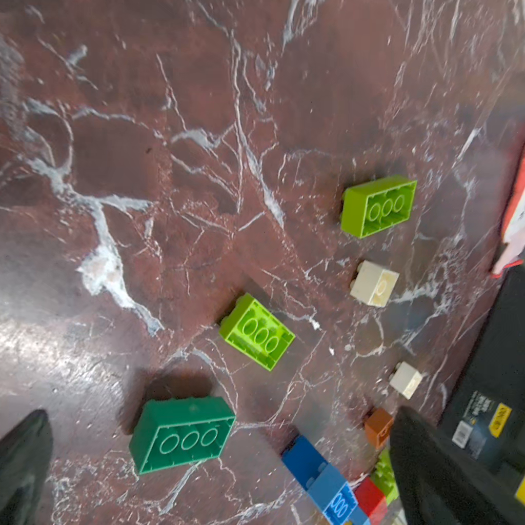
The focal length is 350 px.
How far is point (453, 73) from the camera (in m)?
0.301
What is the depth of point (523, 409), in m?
0.559
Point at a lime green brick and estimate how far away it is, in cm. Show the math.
Location: (254, 331)
Edges: (242, 352), (271, 313)
Span in pixels = sqrt((271 - 242)^2 + (352 - 313)^2) = 49 px
True span: about 3.3 cm
Depth = focal length * true span / span in pixels = 350 * 3.3 / 49 = 23.6 cm
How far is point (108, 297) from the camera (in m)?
0.181
